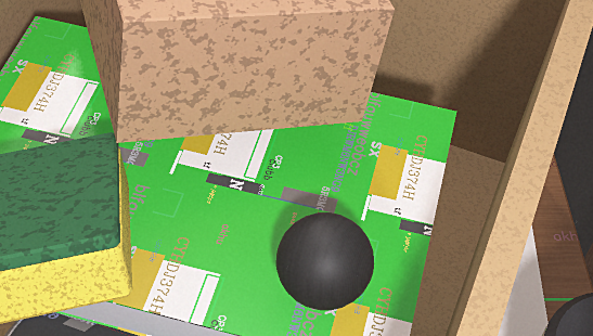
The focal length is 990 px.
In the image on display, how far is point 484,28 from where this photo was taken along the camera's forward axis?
582 millimetres

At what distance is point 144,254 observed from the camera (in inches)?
17.21

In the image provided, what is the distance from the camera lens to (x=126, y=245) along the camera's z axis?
0.377 metres

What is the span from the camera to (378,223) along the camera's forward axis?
1.496ft

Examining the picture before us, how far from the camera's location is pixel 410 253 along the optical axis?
447mm

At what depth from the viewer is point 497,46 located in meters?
0.588

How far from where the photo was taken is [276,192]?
46.4 cm

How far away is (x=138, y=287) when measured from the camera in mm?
426

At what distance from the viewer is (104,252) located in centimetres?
35.6
